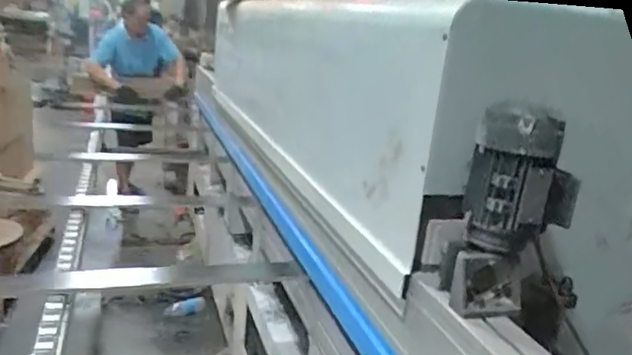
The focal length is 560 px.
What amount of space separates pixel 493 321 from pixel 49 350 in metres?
0.770

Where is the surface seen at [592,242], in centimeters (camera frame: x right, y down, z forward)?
(48.3, 11.4, 98.4)

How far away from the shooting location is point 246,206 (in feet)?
7.064

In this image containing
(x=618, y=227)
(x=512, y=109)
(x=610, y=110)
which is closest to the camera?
(x=512, y=109)

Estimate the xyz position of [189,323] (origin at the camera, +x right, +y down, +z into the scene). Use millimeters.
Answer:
(-633, 728, 2814)

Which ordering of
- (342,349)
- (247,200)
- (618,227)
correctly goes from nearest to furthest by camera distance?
(618,227) → (342,349) → (247,200)

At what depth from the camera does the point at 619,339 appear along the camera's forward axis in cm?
107.7

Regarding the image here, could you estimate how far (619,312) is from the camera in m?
1.061

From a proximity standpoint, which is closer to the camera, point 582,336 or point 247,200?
point 582,336

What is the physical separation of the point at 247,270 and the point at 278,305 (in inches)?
19.58

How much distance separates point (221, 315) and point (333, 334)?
4.851 ft

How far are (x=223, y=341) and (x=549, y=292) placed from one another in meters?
2.005

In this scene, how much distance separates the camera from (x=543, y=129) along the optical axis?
0.717 metres

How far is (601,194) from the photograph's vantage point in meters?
0.954

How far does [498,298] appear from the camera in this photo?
80.6 cm

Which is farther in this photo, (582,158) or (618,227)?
(618,227)

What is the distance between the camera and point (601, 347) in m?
1.068

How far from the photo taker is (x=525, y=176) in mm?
746

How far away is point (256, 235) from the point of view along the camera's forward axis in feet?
7.468

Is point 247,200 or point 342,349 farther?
point 247,200

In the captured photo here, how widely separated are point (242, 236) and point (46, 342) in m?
1.399

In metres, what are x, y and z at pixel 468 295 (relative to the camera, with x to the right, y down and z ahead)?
(0.211, 0.162, 0.778)

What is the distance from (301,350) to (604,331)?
869 millimetres
